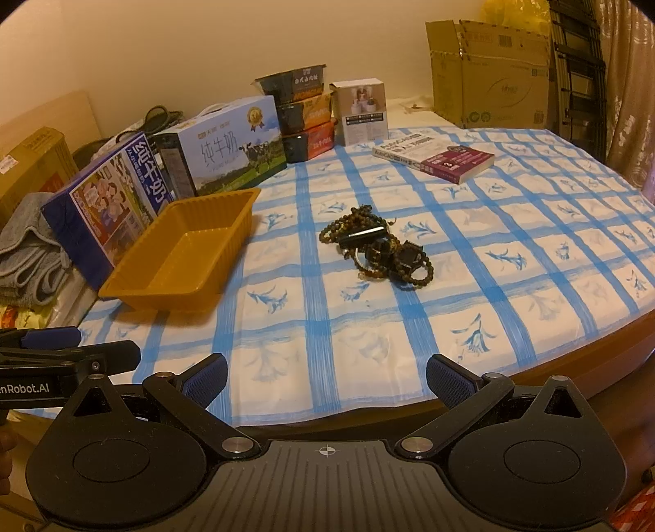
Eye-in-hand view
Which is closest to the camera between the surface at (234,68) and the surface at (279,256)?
surface at (279,256)
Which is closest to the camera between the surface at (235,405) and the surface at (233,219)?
surface at (235,405)
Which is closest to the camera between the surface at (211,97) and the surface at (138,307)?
surface at (138,307)
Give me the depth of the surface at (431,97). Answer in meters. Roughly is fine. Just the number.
1.21
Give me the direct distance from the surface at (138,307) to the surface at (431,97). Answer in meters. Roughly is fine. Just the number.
1.47
